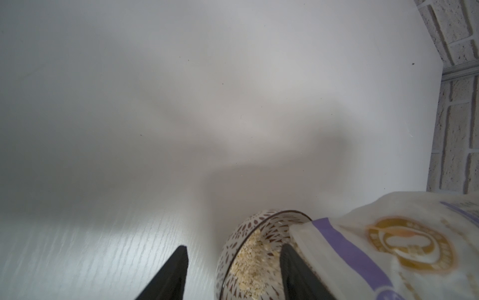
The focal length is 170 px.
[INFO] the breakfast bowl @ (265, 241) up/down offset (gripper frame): down by 52 mm
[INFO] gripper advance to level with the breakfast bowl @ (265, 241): 43 mm
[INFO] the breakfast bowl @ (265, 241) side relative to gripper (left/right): right
